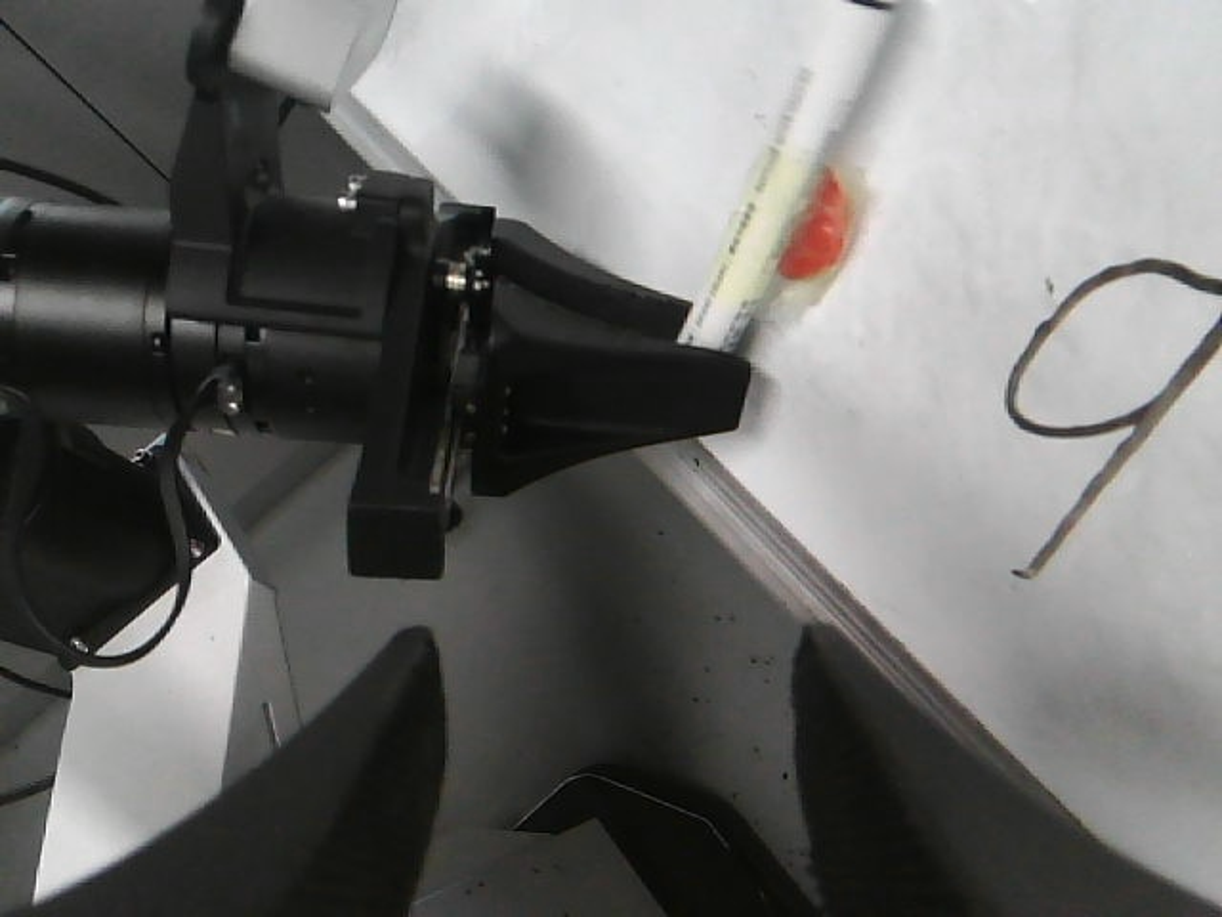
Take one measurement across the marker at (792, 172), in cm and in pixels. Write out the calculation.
Real span ≈ 1.4 cm
Edges: (761, 158), (816, 183)
Apparent span = sqrt((816 - 761)^2 + (183 - 158)^2) = 60 px
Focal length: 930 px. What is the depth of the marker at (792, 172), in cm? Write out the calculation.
Depth = focal length * real span / apparent span = 930 * 1.4 / 60 = 21.7 cm
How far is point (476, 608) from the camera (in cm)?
131.4
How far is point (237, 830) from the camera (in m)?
0.072
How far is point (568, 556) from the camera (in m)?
1.257
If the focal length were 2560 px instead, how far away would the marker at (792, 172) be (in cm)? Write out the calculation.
Depth = focal length * real span / apparent span = 2560 * 1.4 / 60 = 59.7 cm
